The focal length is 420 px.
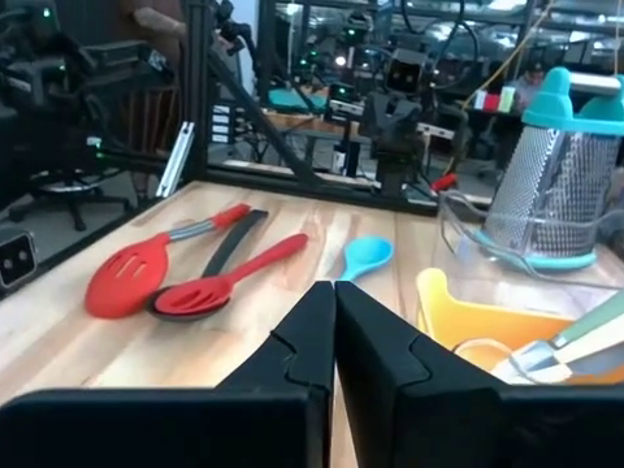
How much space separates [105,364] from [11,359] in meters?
0.073

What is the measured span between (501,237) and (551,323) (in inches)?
9.84

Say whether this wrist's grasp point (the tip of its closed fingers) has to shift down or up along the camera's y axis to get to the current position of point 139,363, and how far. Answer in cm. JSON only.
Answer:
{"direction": "down", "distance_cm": 8.6}

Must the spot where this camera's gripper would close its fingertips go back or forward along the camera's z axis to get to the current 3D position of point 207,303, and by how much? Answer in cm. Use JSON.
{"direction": "forward", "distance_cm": 29.5}

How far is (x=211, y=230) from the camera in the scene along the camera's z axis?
23.25 inches

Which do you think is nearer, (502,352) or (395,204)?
(502,352)

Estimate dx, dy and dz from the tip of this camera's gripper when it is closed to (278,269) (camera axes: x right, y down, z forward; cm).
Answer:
(-4.8, 2.5, 40.4)

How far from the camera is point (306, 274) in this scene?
1.672 ft

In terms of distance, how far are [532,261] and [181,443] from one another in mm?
634

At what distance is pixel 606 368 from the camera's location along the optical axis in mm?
322

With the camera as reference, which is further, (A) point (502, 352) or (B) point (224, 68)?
(B) point (224, 68)

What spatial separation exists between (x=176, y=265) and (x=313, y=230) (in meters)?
0.224

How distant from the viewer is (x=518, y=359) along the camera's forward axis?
0.338 metres

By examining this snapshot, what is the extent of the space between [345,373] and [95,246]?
51.2 cm

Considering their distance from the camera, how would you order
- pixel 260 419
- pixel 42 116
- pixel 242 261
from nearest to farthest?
1. pixel 260 419
2. pixel 242 261
3. pixel 42 116

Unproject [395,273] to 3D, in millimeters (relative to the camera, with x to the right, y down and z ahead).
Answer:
(105, 50, 534)

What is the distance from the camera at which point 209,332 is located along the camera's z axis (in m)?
0.386

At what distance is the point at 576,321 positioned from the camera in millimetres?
357

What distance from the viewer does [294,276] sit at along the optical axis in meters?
0.503

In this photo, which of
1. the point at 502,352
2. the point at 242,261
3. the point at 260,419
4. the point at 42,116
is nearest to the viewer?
the point at 260,419

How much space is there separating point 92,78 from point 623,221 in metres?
0.967

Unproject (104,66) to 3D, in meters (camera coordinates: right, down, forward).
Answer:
(-0.413, -0.333, 0.826)

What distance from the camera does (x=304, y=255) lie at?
562 mm

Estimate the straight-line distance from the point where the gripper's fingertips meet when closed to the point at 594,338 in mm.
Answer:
320

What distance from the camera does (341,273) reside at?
20.62 inches

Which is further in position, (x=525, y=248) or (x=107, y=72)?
(x=107, y=72)

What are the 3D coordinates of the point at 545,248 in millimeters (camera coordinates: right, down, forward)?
(317, 20, 579)
